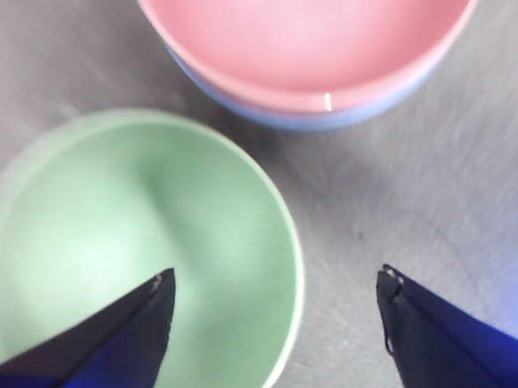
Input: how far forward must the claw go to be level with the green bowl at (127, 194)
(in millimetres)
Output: 128 mm
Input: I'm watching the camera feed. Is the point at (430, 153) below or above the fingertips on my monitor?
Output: above
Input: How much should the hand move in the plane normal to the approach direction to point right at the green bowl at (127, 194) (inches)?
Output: 3 in left; 1 in down
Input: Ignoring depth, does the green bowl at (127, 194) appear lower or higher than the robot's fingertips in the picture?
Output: higher
